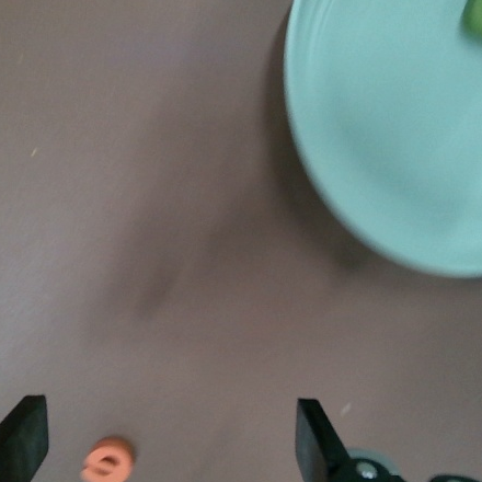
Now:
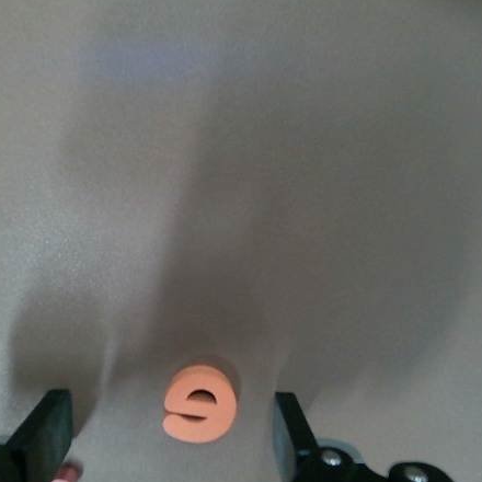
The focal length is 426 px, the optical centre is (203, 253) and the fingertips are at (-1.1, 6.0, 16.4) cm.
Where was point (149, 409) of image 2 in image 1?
[72, 463]
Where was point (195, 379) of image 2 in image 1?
[107, 450]
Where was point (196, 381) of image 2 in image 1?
[107, 452]
